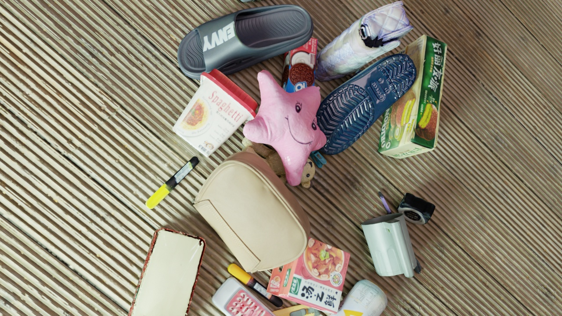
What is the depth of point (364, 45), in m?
0.74
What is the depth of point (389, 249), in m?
0.72
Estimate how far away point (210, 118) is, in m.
0.65
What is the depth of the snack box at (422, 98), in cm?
84.6
